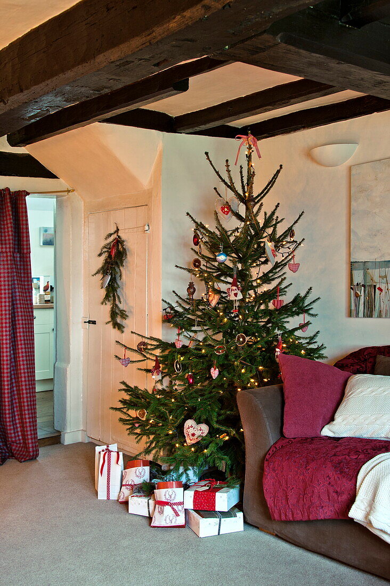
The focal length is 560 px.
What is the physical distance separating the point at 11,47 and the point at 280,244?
1781mm

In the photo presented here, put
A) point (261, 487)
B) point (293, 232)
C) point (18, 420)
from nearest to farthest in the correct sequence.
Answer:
point (261, 487) < point (293, 232) < point (18, 420)

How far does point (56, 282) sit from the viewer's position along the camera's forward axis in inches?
185

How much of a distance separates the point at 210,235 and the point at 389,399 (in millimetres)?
1355

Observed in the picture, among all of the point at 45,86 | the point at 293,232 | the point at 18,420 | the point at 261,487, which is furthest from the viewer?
the point at 18,420

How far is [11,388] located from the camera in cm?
411

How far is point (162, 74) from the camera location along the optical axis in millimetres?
2850

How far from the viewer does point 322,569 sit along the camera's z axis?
8.18ft

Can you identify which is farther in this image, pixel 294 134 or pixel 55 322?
pixel 55 322

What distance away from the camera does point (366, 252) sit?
3.48m

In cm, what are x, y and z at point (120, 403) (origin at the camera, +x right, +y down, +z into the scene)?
(-53, 77, 393)

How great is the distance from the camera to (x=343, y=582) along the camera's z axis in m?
2.38

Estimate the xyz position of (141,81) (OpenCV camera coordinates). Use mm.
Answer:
(-280, -1107, 2926)

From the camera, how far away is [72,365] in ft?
14.9

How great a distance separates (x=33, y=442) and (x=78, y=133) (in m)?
2.23

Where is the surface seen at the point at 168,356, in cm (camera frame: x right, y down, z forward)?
(-17, 40, 349)

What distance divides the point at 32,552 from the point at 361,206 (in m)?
2.69

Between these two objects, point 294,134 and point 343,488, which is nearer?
point 343,488

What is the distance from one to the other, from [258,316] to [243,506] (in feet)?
3.46

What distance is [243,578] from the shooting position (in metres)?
2.43

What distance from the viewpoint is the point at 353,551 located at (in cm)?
245

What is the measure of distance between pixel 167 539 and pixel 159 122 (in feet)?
8.49
